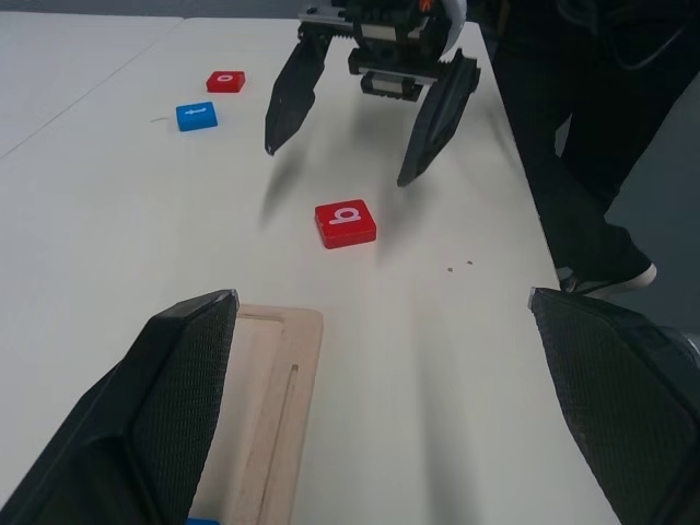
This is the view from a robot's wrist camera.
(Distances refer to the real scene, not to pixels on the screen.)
How much distance lies between the spot at (210, 118) and the spot at (410, 428), point to point? Round it.
About 31 centimeters.

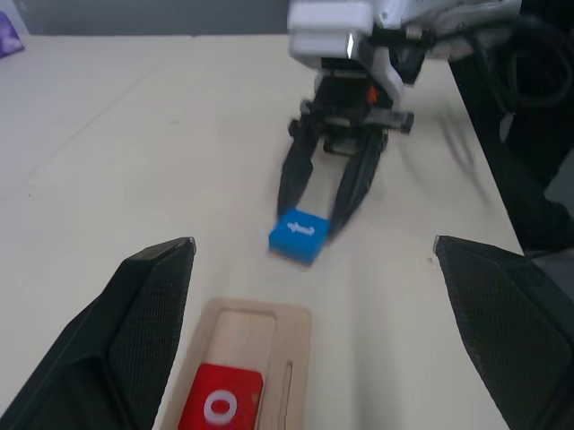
How much distance lies between the spot at (308, 411) and the spot at (294, 135), point to point? Round it.
About 19 centimeters.

